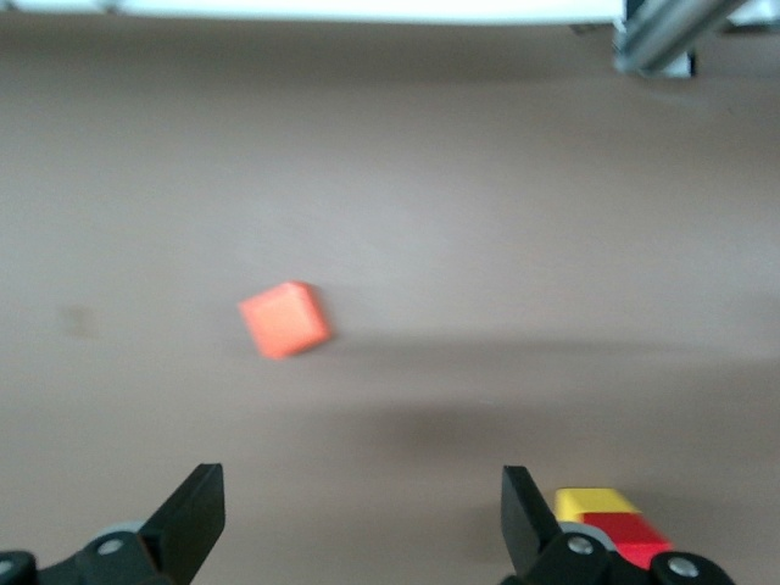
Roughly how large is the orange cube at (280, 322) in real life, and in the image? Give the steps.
Actual size ≈ 5.9 cm
Endpoints: (252, 335), (319, 306)
Size in the image = sqrt((319 - 252)^2 + (335 - 306)^2) = 73 px
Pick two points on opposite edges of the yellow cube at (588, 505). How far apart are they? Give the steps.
Actual size ≈ 6.4 cm
Endpoints: (555, 505), (631, 505)
Size in the image = 631 - 555 = 76 px
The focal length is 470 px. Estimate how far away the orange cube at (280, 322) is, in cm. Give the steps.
Depth = focal length * actual size / size in the image = 470 * 5.9 / 73 = 38.0 cm
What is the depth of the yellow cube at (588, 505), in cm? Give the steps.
Depth = focal length * actual size / size in the image = 470 * 6.4 / 76 = 39.6 cm
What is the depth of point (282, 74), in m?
0.43
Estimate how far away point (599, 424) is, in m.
0.44
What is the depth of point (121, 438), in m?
0.43
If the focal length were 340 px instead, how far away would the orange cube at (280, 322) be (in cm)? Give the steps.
Depth = focal length * actual size / size in the image = 340 * 5.9 / 73 = 27.5 cm
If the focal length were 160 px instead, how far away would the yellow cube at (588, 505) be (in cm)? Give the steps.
Depth = focal length * actual size / size in the image = 160 * 6.4 / 76 = 13.5 cm
